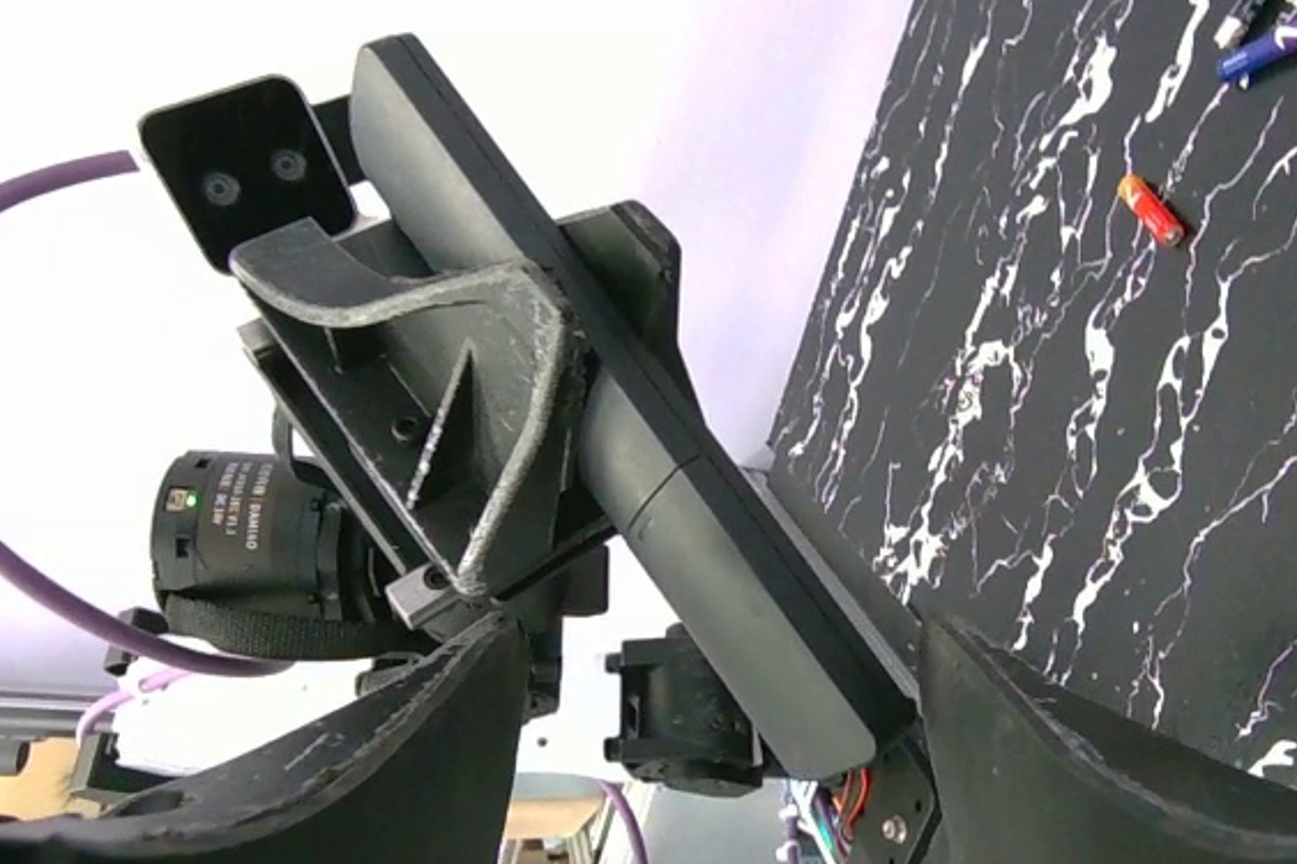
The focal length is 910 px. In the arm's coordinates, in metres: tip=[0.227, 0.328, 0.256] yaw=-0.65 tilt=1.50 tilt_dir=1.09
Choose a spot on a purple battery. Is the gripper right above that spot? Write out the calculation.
Purple battery: pixel (1272, 47)
Spot straight below the gripper: (740, 638)
Gap right in the picture ≈ 0.020 m
Gap up in the picture ≈ 0.265 m
Picture right, in the arm's axes = (cos(yaw), sin(yaw)) = (cos(-0.65), sin(-0.65)) = (0.796, -0.605)
Picture up, in the arm's axes = (-sin(yaw), cos(yaw)) = (0.605, 0.796)
Move = gap right × picture right + gap up × picture up = 0.020 × (0.796, -0.605) + 0.265 × (0.605, 0.796) = (0.176, 0.199) m
Goal = tip + move = (0.227, 0.328) + (0.176, 0.199) = (0.403, 0.527) m
Length of the move = √(0.176² + 0.199²) = 0.266 m
Lined up (within 0.02 m)? 0.266 ≥ 0.02, so no
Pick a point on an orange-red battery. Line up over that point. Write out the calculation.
Orange-red battery: pixel (1155, 208)
Spot straight below the gripper: (740, 638)
Gap right in the picture ≈ -0.046 m (measured parallel to the ground, though from here the point appears right of the landing spot)
Gap up in the picture ≈ 0.246 m
Picture right, in the arm's axes = (cos(yaw), sin(yaw)) = (cos(-0.65), sin(-0.65)) = (0.796, -0.605)
Picture up, in the arm's axes = (-sin(yaw), cos(yaw)) = (0.605, 0.796)
Move = gap right × picture right + gap up × picture up = -0.046 × (0.796, -0.605) + 0.246 × (0.605, 0.796) = (0.112, 0.224) m
Goal = tip + move = (0.227, 0.328) + (0.112, 0.224) = (0.339, 0.552) m
Length of the move = √(0.112² + 0.224²) = 0.250 m
Lined up to begin with (within 0.02 m)? 0.250 ≥ 0.02, so no
